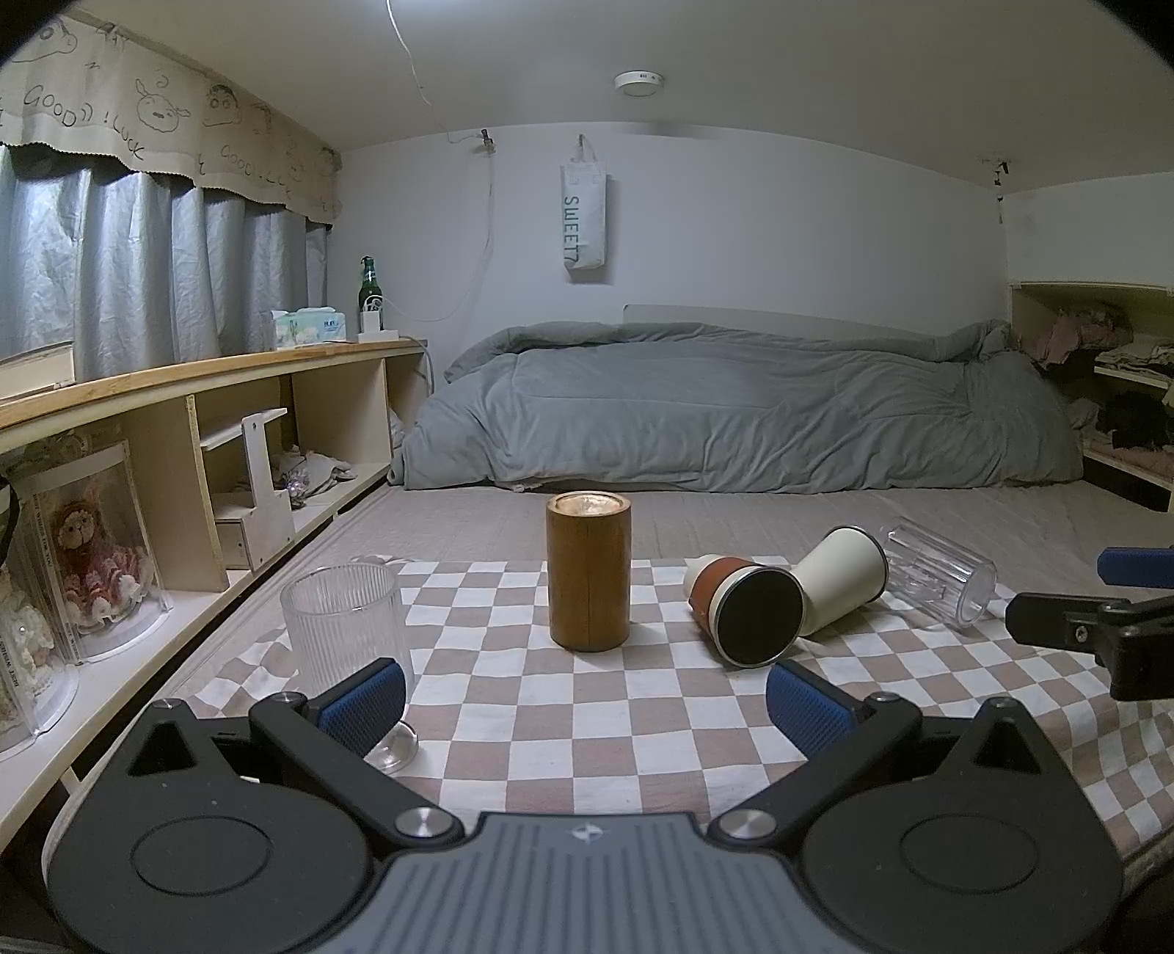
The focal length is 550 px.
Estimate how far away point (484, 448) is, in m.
1.15
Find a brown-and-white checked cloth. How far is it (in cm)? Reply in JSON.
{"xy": [523, 723], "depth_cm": 36.8}
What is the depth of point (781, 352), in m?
1.37
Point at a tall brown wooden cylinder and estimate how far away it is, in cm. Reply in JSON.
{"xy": [588, 525], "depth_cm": 42.4}
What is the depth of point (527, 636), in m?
0.48
